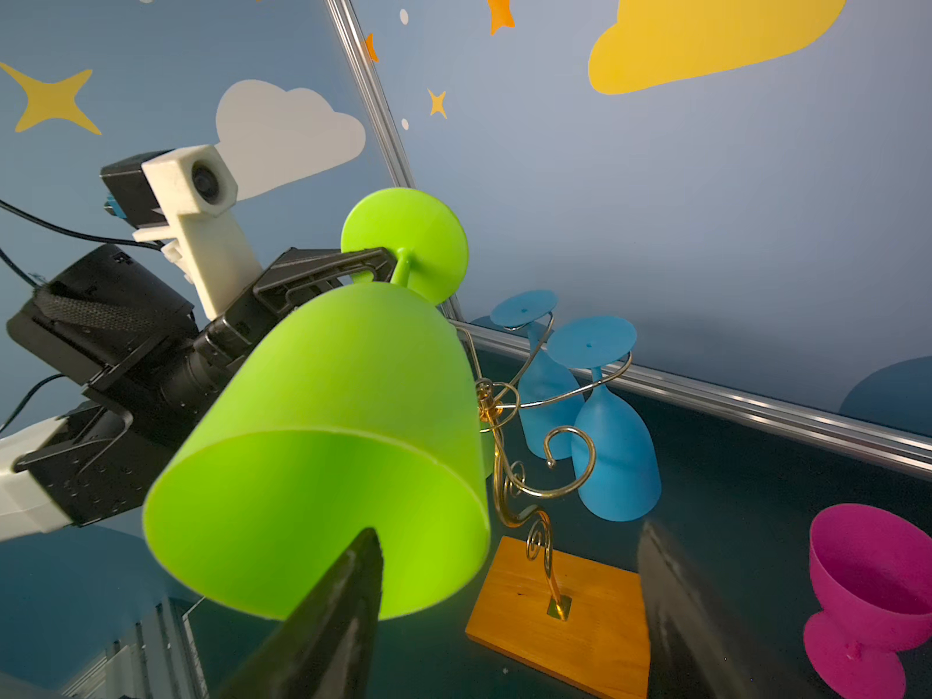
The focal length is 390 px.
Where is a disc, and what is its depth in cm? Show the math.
Position in the image: (399, 219)
Opposite edges: (356, 205), (467, 269)
Apparent span = sqrt((467 - 356)^2 + (269 - 205)^2) = 128 px
Real span ≈ 7.3 cm
Distance = focal length * real span / apparent span = 390 * 7.3 / 128 = 22.2 cm
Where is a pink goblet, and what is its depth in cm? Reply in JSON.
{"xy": [881, 571], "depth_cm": 34.1}
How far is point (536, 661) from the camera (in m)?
0.441
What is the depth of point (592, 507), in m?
0.384
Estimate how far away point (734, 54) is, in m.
0.410
